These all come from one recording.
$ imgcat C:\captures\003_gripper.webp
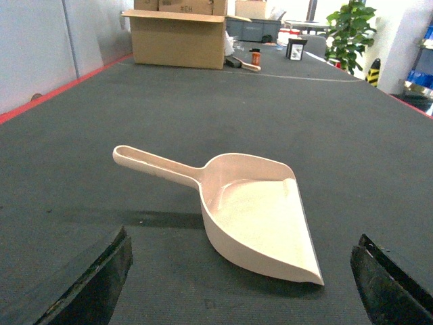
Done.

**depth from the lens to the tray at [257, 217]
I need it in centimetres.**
42.4 centimetres

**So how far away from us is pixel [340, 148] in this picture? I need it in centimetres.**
67.9 centimetres

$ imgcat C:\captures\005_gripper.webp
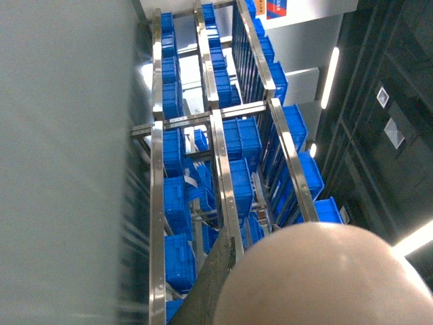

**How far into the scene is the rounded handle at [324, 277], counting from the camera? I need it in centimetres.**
7.5 centimetres

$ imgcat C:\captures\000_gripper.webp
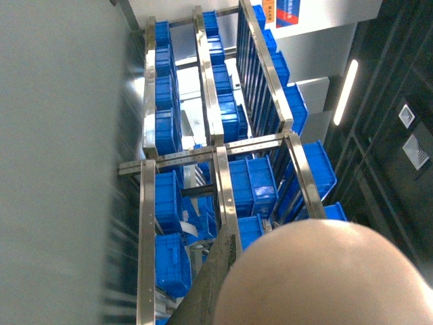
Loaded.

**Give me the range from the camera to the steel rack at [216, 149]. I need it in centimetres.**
217.1 centimetres

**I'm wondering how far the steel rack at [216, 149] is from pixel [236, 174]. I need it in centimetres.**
27.3 centimetres

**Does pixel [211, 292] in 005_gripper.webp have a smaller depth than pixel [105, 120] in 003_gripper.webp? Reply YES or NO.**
YES

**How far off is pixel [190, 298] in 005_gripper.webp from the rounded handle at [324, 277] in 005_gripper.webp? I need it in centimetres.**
4.2 centimetres

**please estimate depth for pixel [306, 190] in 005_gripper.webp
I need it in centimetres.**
202.1 centimetres

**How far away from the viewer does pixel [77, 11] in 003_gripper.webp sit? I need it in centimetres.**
106.8 centimetres

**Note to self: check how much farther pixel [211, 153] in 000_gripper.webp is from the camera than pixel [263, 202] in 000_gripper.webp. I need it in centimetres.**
30.0 centimetres

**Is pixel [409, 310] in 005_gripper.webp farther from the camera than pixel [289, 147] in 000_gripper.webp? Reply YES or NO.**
NO

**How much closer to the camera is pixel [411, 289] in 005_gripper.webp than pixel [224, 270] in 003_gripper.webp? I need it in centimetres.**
26.6 centimetres

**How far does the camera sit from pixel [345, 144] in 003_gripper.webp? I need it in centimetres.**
70.3 centimetres

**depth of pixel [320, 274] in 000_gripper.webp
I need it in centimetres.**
6.9 centimetres

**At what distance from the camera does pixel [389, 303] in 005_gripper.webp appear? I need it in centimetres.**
6.8 centimetres

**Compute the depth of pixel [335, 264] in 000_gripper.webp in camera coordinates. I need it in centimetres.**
7.1 centimetres

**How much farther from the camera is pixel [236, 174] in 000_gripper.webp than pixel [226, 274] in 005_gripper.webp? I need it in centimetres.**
196.7 centimetres

